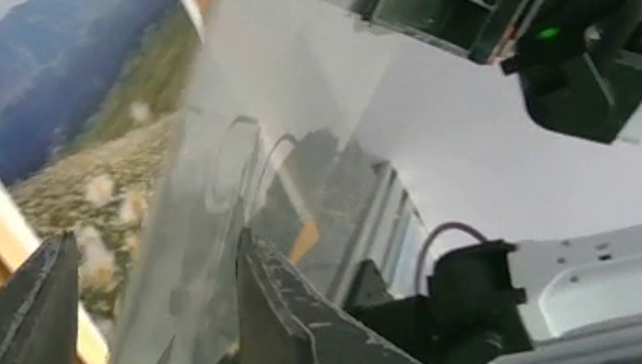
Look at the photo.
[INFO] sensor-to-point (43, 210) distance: 41.0 centimeters
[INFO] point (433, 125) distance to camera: 95.8 centimeters
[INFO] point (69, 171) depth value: 43.6 centimeters
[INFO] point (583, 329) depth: 66.4 centimeters
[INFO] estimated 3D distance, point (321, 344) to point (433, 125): 87.6 centimeters
